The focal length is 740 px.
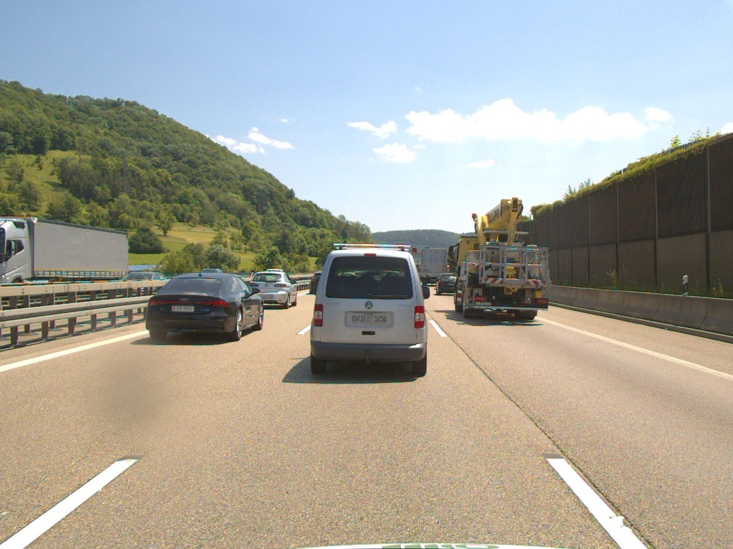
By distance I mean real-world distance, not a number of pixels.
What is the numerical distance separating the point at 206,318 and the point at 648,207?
2099 centimetres

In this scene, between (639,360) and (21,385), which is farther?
(639,360)

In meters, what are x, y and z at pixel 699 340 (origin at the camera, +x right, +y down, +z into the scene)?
(7.86, 1.49, 17.12)

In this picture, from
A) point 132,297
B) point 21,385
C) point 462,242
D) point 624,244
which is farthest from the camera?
point 624,244

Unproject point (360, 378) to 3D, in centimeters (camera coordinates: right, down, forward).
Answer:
(-8, 141, 1061)

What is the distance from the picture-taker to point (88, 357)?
42.3 ft

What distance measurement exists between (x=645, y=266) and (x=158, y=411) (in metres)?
25.8

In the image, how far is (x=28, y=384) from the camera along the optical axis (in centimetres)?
982

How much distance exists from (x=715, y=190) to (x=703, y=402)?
1647 cm

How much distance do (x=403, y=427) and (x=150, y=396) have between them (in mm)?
3498

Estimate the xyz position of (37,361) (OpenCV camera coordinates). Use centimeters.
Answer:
(-533, 135, 1230)

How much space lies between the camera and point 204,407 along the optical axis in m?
8.27

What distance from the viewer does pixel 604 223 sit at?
117 ft

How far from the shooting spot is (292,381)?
10.4 m

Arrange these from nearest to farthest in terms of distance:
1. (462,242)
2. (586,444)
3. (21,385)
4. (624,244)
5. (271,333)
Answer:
1. (586,444)
2. (21,385)
3. (271,333)
4. (462,242)
5. (624,244)

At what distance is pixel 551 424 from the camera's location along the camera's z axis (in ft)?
24.2

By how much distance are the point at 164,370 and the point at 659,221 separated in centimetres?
2258

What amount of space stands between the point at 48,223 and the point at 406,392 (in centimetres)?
3624

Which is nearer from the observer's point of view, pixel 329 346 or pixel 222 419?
pixel 222 419

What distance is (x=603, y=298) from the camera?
29.0 meters

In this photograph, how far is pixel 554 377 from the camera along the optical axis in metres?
10.7

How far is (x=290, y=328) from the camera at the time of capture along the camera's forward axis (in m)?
19.5

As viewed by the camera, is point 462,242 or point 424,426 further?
point 462,242
